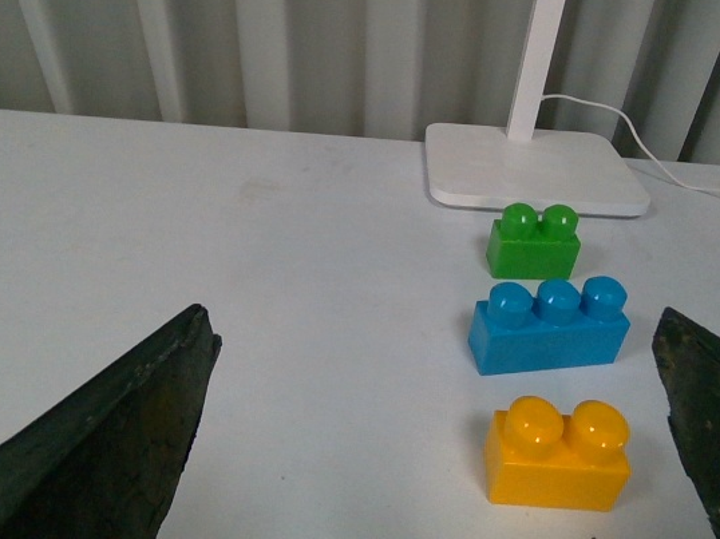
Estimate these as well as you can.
Prompt: What does the blue three-stud brick at 549,324 measure lengthwise in centimeters?
Response: 9.9 centimeters

Prompt: How far is the green two-stud brick at 535,241 from me, looking through this camera in centimeters?
Response: 40.5 centimeters

Prompt: Jaw opening for the yellow block at 560,454 in centimeters?
Response: 6.7 centimeters

Prompt: In the real world, how wide is the green two-stud brick at 535,241 in centimeters?
Response: 6.7 centimeters

